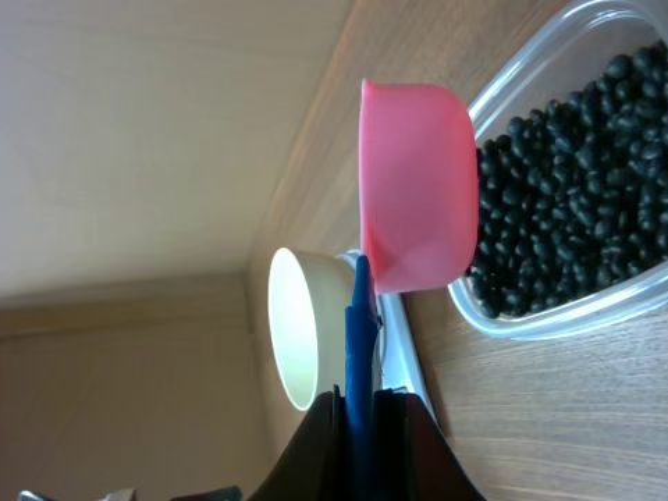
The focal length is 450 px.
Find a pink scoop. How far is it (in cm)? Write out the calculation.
Position in the image: (419, 181)
Edges: (418, 85), (418, 288)
Span in pixels = 288 - 85 = 203 px
Actual span: about 6.1 cm
Depth = focal length * actual span / span in pixels = 450 * 6.1 / 203 = 13.5 cm
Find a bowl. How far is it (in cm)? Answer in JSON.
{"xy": [311, 277], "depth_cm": 41.2}
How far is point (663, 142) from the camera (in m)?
0.187
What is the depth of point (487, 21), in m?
0.318
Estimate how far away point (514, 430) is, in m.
0.328
